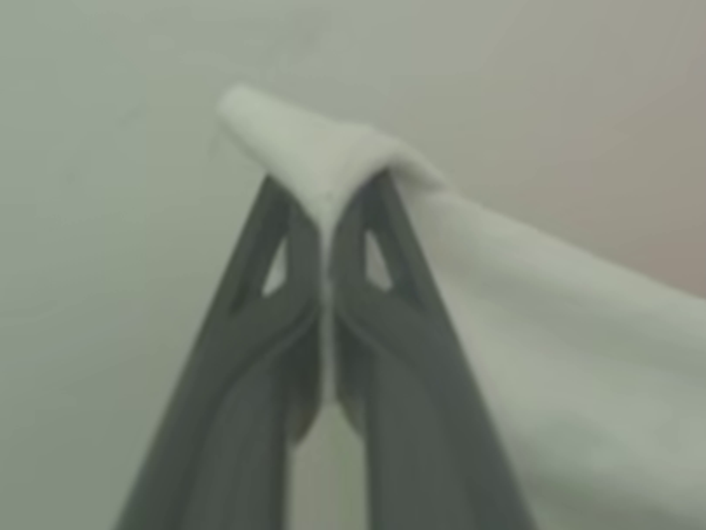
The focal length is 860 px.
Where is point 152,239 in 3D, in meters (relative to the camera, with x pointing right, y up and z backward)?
(-0.055, 0.007, -0.237)

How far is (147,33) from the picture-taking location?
211mm

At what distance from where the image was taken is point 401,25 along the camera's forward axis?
8.43 inches

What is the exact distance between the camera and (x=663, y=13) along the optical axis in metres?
0.22

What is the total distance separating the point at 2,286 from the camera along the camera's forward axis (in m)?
0.24

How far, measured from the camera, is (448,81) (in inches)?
8.74

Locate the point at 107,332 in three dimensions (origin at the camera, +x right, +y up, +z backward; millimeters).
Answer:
(-70, -18, -249)

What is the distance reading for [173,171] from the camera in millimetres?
229

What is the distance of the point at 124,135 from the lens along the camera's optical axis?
0.731ft

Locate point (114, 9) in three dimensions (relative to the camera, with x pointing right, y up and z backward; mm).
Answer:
(-60, 64, -207)

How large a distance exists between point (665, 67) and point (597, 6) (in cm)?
2.7

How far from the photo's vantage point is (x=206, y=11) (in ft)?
0.69

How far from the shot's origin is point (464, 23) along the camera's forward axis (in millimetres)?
215
